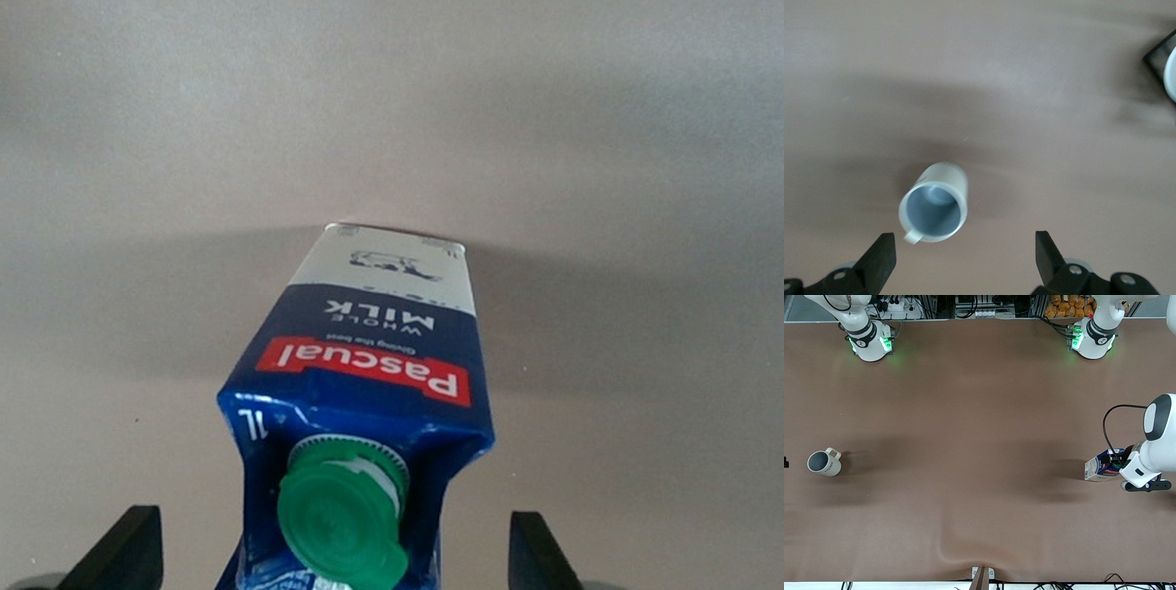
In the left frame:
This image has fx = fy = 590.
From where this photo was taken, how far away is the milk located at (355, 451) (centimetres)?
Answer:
14.2 cm
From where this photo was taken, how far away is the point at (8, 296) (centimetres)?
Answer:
34.4 cm
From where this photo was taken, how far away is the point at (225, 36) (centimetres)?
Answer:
29.3 cm
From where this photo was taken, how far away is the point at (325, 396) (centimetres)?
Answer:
14.8 cm
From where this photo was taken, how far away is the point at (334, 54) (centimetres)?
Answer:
29.3 cm
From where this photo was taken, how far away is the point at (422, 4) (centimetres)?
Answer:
28.5 cm
